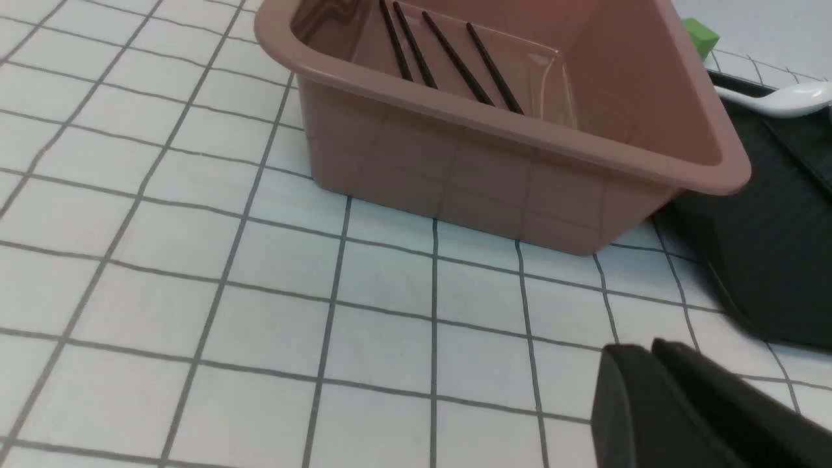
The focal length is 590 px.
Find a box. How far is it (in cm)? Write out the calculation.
Position in the image: (493, 169)
Opposite edges: (305, 127), (733, 127)
Apparent size = 733 − 305 = 428 px
True size ≈ 20.7 cm
Depth = focal length × true size / apparent size = 590 × 20.7 / 428 = 28.5 cm
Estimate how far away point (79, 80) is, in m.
0.32
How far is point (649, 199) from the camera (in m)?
0.28
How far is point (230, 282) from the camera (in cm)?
25.7
